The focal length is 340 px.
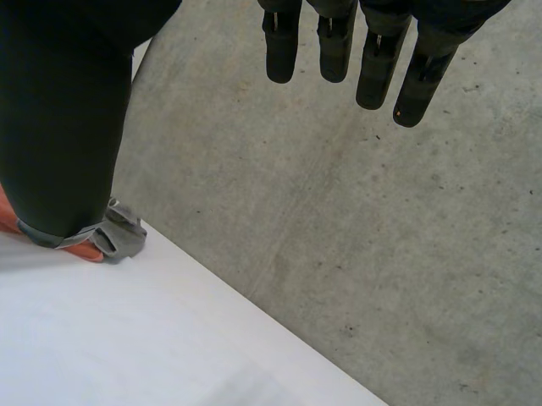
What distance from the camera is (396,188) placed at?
62.5 cm

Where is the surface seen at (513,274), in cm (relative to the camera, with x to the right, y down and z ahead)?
(40.5, 12.2, 54.4)

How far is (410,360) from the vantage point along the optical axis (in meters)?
0.60

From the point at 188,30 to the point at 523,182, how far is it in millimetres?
804

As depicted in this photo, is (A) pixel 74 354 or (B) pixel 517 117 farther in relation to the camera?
(B) pixel 517 117

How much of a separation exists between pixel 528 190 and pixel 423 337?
304 mm

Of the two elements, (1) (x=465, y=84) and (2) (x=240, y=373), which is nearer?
(2) (x=240, y=373)

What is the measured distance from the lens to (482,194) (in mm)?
570

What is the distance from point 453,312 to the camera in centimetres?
57.5

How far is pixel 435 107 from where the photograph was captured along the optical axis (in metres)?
0.61

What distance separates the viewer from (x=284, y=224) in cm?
70.9

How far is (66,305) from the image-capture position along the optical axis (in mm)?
429

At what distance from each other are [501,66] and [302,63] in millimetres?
365

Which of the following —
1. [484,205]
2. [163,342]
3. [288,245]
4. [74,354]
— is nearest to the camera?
[74,354]

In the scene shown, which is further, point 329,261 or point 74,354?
point 329,261

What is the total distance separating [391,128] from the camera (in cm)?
63.6

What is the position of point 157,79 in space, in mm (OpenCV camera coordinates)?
(-290, -320, 876)

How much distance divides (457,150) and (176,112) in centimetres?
63.8

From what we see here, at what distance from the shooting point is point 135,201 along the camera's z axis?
0.88 m

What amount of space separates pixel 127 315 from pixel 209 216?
0.34m

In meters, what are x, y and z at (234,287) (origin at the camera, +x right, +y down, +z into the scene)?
(-0.076, 0.195, 0.746)

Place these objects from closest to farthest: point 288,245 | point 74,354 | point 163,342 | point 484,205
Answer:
1. point 74,354
2. point 163,342
3. point 484,205
4. point 288,245

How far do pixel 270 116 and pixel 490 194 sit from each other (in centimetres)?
44.9
